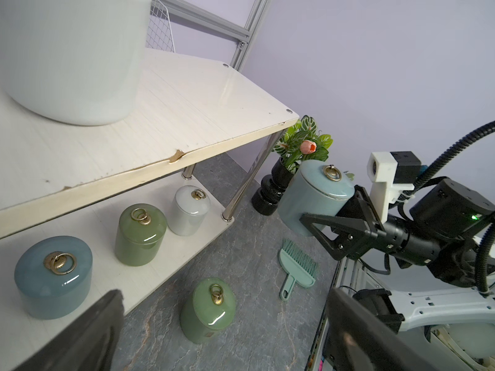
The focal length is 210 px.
<question>Is the glossy white ceramic canister at x=68, y=47 located at the right of the gripper, in this picture? (Y/N)</question>
<answer>N.</answer>
<question>How much approach distance remains between the fingertips and the pale blue canister at x=53, y=267?</question>
<answer>112 millimeters.</answer>
<question>Is the pale blue canister at x=53, y=267 located on the left relative to the gripper in this image? (Y/N)</question>
<answer>Y.</answer>
<question>What's the range from the camera to the glossy white ceramic canister at x=68, y=47?</question>
<answer>100 millimeters.</answer>
